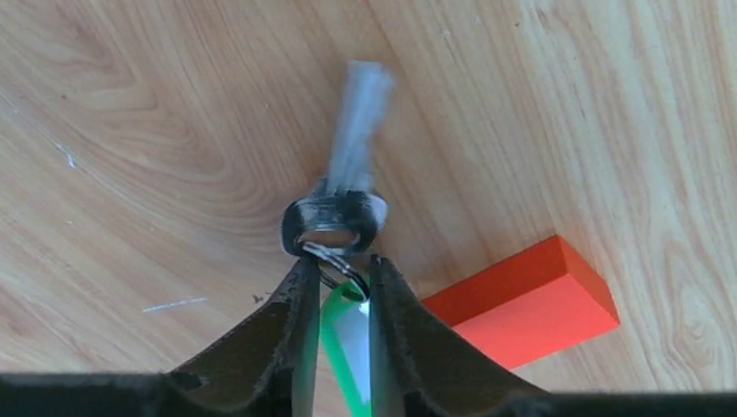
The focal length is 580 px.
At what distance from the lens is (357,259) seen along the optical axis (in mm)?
147

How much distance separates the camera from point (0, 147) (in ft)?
0.44

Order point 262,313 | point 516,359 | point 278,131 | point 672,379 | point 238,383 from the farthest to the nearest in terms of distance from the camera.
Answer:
point 672,379 → point 516,359 → point 278,131 → point 262,313 → point 238,383

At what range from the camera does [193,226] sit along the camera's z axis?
0.484 ft

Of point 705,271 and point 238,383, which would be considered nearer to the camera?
point 238,383

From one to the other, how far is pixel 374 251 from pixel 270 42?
59mm

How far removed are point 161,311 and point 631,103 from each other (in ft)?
0.45

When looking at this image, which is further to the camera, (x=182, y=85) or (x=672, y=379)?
(x=672, y=379)

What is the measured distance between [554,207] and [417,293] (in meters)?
0.04

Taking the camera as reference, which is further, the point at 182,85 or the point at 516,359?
the point at 516,359

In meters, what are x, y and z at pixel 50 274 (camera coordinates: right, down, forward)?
(-0.092, 0.019, 0.165)

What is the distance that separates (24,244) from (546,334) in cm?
14.0

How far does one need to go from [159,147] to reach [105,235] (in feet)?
0.12

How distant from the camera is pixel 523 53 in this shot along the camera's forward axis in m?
0.11

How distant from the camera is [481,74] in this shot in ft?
0.37

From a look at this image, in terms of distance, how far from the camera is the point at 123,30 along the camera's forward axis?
4.41 inches

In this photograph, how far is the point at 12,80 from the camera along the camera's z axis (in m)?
0.12

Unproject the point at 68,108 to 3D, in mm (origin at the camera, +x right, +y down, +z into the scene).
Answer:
(-66, -22, 126)

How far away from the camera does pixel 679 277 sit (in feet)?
0.48

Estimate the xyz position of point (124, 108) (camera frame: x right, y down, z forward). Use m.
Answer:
(-0.053, -0.022, 0.125)

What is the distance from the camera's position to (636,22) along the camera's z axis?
0.342 ft

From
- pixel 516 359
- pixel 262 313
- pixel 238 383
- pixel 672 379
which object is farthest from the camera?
pixel 672 379
